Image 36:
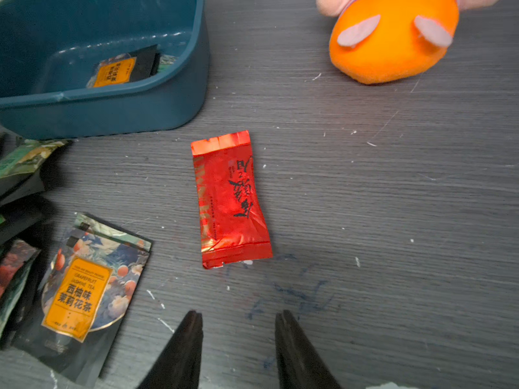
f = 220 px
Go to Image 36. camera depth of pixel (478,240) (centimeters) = 16
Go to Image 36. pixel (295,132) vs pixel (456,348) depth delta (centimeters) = 7
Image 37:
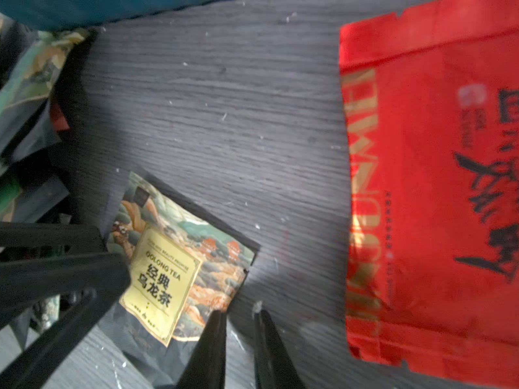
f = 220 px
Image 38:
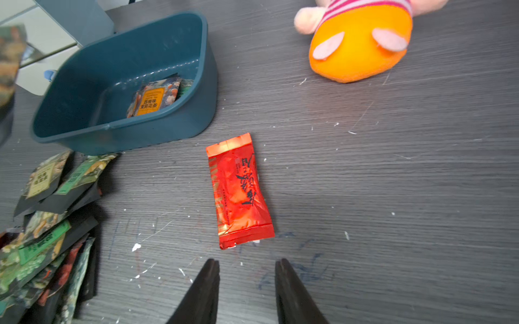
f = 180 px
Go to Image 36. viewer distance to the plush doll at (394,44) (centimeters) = 17
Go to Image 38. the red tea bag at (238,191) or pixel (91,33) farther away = pixel (91,33)
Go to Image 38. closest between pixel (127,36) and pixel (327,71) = pixel (327,71)
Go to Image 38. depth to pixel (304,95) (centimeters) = 22
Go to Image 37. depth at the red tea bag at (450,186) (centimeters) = 7
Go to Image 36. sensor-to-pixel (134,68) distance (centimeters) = 22
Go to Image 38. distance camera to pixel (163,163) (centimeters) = 24
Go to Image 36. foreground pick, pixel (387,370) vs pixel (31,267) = pixel (387,370)
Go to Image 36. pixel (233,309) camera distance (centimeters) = 15
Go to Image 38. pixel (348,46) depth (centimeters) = 17
